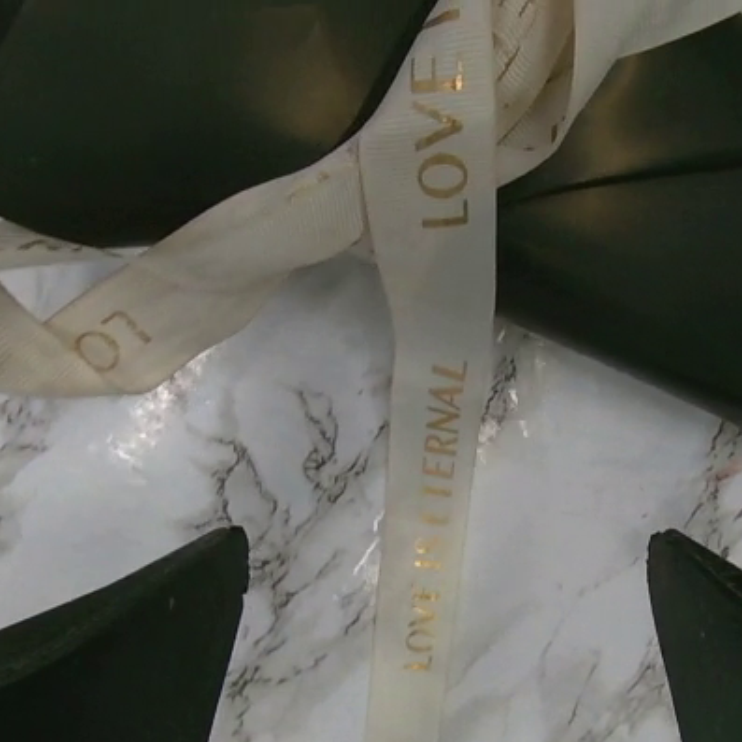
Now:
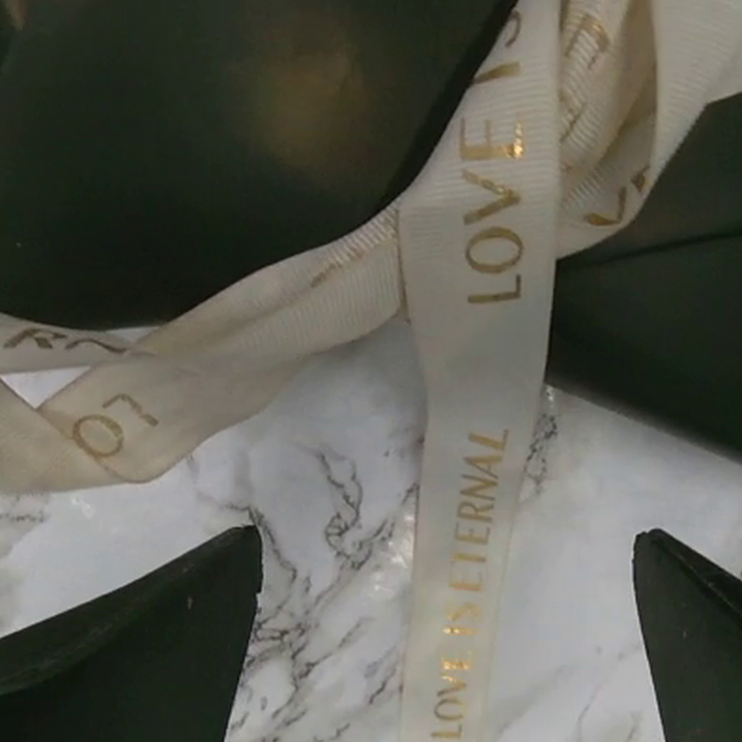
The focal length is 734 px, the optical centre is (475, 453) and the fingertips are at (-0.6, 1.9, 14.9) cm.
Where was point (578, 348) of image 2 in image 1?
[524, 280]
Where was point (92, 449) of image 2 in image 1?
[92, 363]
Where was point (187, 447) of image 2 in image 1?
[177, 364]
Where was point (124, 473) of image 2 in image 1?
[121, 385]
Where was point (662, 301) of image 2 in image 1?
[597, 235]
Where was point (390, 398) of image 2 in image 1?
[363, 340]
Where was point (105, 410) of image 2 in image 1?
[103, 326]
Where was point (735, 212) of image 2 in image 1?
[658, 155]
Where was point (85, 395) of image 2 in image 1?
[85, 312]
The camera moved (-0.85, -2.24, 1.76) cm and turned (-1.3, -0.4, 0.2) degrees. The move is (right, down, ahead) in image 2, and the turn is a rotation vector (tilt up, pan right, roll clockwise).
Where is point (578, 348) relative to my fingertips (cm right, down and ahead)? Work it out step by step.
Same point in image 1: (524, 280)
Lens distortion: small
Corrected for the turn = (524, 280) rotated by (1.3, 0.4, -0.2) degrees = (529, 262)
Parallax in y = 262 - 348 = -86 px
Pixels from centre = 262 - 453 = -191 px
Depth = (focal length · move down - pixels from centre · move ahead) / parallax = (734 · (-2.24) - (-191) · 1.76) / (-86) = (-1644.16 - (-336.16)) / (-86) = -1308 / (-86) = 15.2 cm
Right of the camera = (x - centre x) · depth / focal length = (578 - 475) · 15.2 / 734 = 2.1 cm
Down from the camera = (y - centre y) · depth / focal length = (348 - 453) · 15.2 / 734 = -2.2 cm
From the fingertips = (right, down, depth) - fingertips = (2.1, -2.2, 15.2) - (-0.6, 1.9, 14.9) = (2.7, -4.1, 0.3) cm
Would the fingertips close on that exact spot? no
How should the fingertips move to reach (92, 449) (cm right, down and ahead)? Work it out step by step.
Same point in image 1: (92, 363)
Lens distortion: small
Corrected for the turn = (92, 363) rotated by (1.3, 0.4, -0.2) degrees = (97, 348)
Parallax in y = 348 - 449 = -101 px
Pixels from centre = 348 - 453 = -105 px
Depth = (focal length · move down - pixels from centre · move ahead) / parallax = (734 · (-2.24) - (-105) · 1.76) / (-101) = (-1644.16 - (-184.8)) / (-101) = -1459.36 / (-101) = 14.4 cm
Right of the camera = (x - centre x) · depth / focal length = (92 - 475) · 14.4 / 734 = -7.5 cm
Down from the camera = (y - centre y) · depth / focal length = (449 - 453) · 14.4 / 734 = -0.1 cm
From the fingertips = (right, down, depth) - fingertips = (-7.5, -0.1, 14.4) - (-0.6, 1.9, 14.9) = (-6.9, -2.0, -0.5) cm
Would the fingertips close on that exact spot? no
